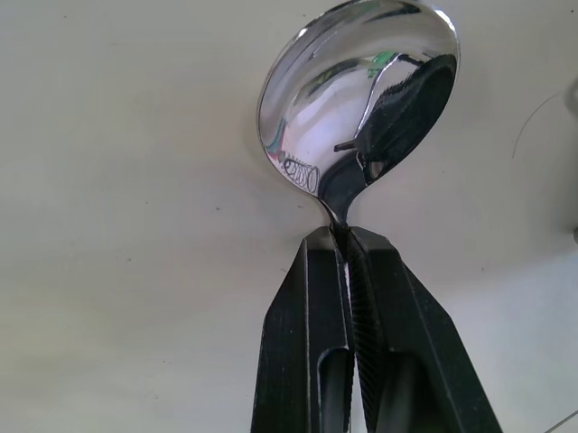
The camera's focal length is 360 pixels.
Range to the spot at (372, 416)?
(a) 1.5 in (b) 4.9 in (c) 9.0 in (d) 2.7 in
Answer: d
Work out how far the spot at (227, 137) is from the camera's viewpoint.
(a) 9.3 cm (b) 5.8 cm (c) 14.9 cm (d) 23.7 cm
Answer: a
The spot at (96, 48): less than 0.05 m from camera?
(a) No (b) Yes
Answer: a
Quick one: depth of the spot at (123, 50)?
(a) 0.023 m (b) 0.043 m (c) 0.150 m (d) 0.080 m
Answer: d
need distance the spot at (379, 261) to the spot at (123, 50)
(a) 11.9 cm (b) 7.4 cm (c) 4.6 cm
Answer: b
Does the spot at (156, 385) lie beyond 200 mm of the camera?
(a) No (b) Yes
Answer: a
